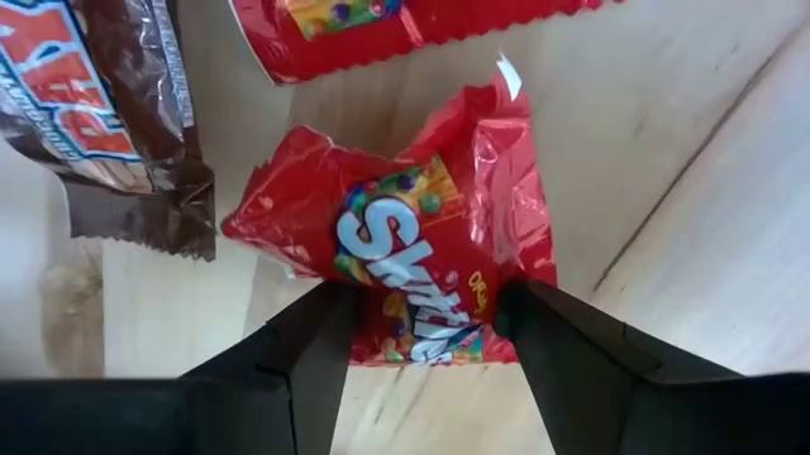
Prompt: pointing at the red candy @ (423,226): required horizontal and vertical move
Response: 7 millimetres to the left and 28 millimetres up

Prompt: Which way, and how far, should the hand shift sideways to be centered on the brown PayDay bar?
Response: 61 millimetres to the left

